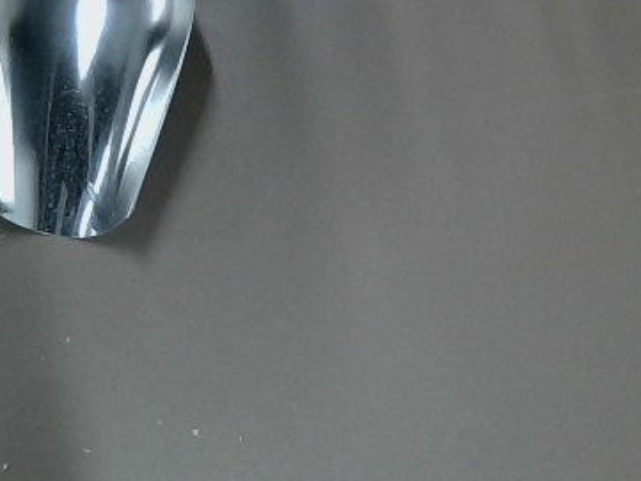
<question>Report the depth value at the surface at (586, 100). (Unit: mm) Tell me briefly.</question>
<answer>About 385 mm.</answer>
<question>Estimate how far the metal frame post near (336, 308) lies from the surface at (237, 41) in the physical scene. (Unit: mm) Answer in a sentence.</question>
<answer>I can't answer that: there isn't a metal frame post in the photo.</answer>
